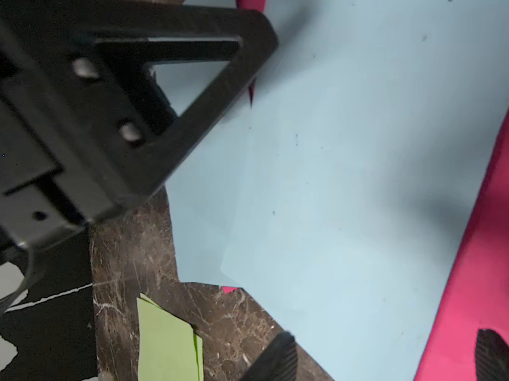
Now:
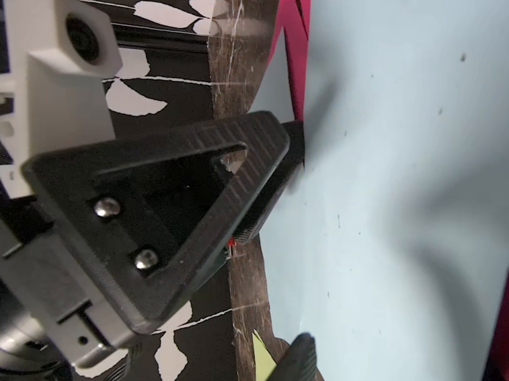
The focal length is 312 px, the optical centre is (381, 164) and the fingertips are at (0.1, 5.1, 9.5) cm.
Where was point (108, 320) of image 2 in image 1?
[83, 191]
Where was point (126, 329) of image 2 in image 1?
[107, 202]
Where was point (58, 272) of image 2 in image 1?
[11, 135]
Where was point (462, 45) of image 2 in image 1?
out of view
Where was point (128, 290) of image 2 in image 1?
[113, 158]
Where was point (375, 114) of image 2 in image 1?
[349, 39]
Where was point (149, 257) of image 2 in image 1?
[136, 130]
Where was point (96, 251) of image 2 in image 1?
[75, 112]
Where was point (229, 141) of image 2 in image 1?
[224, 32]
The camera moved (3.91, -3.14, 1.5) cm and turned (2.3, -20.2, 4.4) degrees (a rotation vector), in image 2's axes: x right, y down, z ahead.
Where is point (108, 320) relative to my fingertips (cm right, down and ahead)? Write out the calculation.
Same point in image 1: (83, 191)
Lens distortion: small
Without the rotation = (83, 191) rotated by (-2.3, 20.2, -4.4) degrees = (247, 211)
Parallax in x = 247 - 108 = 139 px
Pixels from centre = 247 - 381 = -134 px
Depth = (focal length * move right - pixels from centre * move ahead) / parallax = (312 * 3.91 - (-134) * 1.5) / 139 = (1219.92 - (-201)) / 139 = 1420.92 / 139 = 10.2 cm
Right of the camera: about -9.0 cm
Down from the camera: about 4.8 cm
From the fingertips = (right, down, depth) - fingertips = (-9.0, 4.8, 10.2) - (0.1, 5.1, 9.5) = (-9.1, -0.3, 0.7) cm
Would the fingertips close on that exact spot? no
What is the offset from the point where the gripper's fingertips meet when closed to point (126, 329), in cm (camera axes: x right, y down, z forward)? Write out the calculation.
Same point in image 1: (107, 202)
Lens distortion: small
Without the rotation = (107, 202) rotated by (-2.3, 20.2, -4.4) degrees = (263, 220)
Parallax in x = 263 - 126 = 137 px
Pixels from centre = 263 - 381 = -118 px
Depth = (focal length * move right - pixels from centre * move ahead) / parallax = (312 * 3.91 - (-118) * 1.5) / 137 = (1219.92 - (-177)) / 137 = 1396.92 / 137 = 10.2 cm
Right of the camera: about -8.4 cm
Down from the camera: about 5.1 cm
From the fingertips = (right, down, depth) - fingertips = (-8.4, 5.1, 10.2) - (0.1, 5.1, 9.5) = (-8.5, 0.0, 0.7) cm
Would the fingertips close on that exact spot? no
